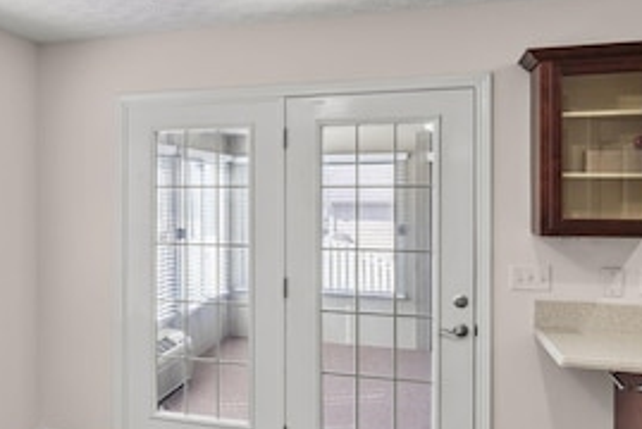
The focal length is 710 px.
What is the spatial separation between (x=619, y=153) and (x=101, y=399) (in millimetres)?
2951

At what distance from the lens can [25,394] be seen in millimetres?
3937

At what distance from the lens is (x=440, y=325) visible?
147 inches

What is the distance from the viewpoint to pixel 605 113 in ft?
11.2

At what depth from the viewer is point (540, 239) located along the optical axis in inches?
144

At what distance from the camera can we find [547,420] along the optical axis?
145 inches

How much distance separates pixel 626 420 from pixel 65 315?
2876 millimetres

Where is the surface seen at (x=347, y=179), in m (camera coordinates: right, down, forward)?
(0.11, -0.18, 3.79)

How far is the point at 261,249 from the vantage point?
3870 mm

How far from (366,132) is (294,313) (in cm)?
102

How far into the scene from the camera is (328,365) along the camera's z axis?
385cm

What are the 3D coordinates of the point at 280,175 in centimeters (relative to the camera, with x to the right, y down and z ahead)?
(-24, -21, 383)

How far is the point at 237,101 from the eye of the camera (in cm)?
385

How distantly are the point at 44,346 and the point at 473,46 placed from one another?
2.93 m

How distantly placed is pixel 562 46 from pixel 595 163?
1.76 feet

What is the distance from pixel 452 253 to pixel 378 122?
0.74 metres

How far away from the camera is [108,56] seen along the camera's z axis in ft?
13.0

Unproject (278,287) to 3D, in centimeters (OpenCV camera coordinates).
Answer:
(-25, 39, 386)
